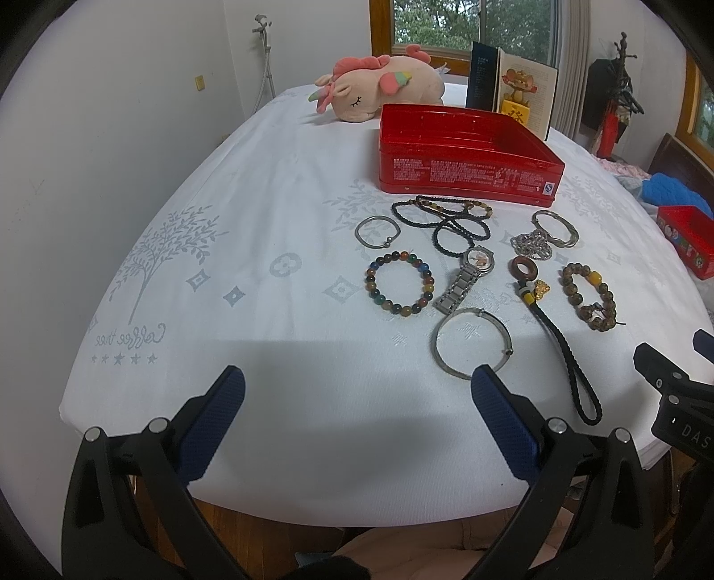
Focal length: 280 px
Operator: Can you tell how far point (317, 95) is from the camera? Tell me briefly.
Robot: Around 18.3 inches.
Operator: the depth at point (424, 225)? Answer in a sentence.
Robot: That's 10.8 inches.
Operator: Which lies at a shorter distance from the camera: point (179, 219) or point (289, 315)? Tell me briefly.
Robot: Point (289, 315), it seems.
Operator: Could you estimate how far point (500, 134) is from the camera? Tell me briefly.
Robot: 16.3 inches from the camera.
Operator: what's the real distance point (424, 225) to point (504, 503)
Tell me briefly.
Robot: Best guess: 10.2 inches.
